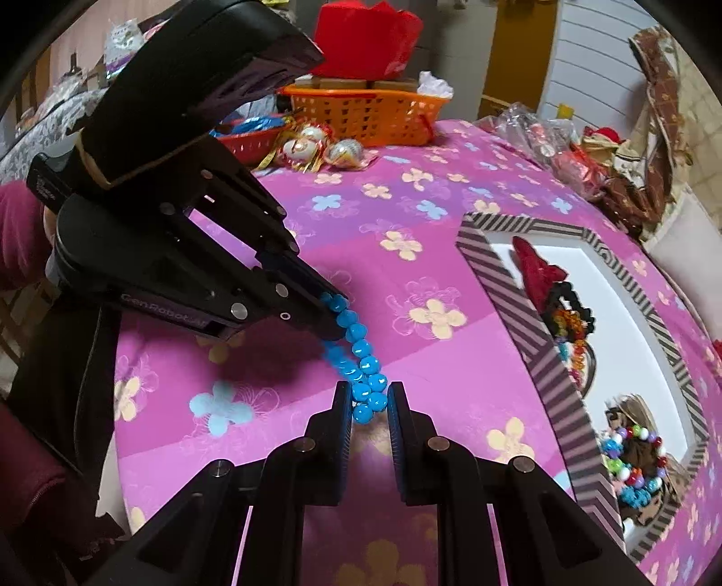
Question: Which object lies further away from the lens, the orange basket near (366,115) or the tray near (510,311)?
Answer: orange basket

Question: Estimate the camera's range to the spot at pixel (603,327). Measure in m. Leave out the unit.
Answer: 0.212

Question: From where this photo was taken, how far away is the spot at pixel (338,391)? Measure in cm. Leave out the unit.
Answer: 11.3

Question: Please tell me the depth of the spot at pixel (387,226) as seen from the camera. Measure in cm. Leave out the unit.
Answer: 27.7

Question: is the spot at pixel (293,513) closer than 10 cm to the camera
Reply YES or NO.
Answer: YES

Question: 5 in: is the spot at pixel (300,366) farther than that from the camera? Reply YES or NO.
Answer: YES

